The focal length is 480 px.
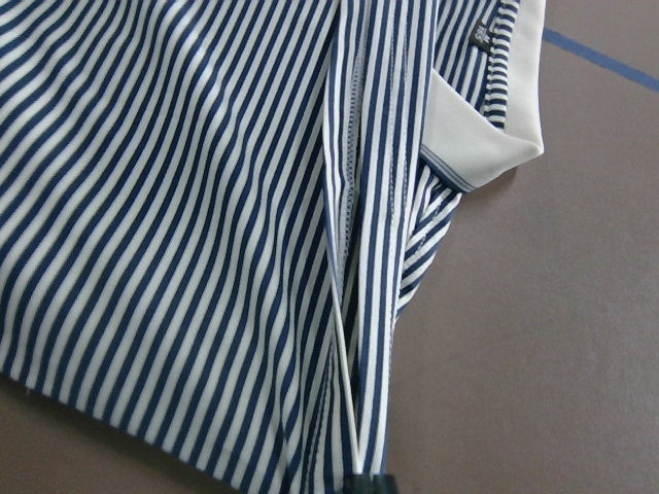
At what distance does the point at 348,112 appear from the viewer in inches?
8.43

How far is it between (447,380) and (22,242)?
6.74 inches

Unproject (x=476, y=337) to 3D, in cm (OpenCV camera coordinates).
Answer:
(6.3, 4.0, 20.5)

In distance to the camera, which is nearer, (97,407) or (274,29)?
(97,407)

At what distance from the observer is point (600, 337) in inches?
8.66

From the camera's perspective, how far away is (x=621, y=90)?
27.8cm

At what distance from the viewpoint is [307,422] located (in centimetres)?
17.1

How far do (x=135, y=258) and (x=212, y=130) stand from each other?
5.9 cm

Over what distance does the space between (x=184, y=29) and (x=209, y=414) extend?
0.161 metres

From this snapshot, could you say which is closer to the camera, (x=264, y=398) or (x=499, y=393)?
(x=264, y=398)

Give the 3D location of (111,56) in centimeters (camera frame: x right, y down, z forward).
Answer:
(-9.5, -8.2, 20.6)

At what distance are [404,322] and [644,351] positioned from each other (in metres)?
0.120

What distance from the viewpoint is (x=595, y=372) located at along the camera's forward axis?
0.213m

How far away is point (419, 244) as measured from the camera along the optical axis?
210 millimetres

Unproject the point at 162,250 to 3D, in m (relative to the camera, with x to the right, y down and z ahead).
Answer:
(-0.065, 0.002, 0.183)

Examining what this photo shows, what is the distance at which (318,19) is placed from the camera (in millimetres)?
236

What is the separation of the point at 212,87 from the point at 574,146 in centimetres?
18.9

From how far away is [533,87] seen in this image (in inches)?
9.91

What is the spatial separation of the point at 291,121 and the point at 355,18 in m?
0.069

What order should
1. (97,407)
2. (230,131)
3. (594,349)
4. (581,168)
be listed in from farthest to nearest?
(581,168) → (594,349) → (230,131) → (97,407)

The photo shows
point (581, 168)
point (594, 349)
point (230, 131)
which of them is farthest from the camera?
point (581, 168)

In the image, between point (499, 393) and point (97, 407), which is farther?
point (499, 393)

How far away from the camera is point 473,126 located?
0.229 meters
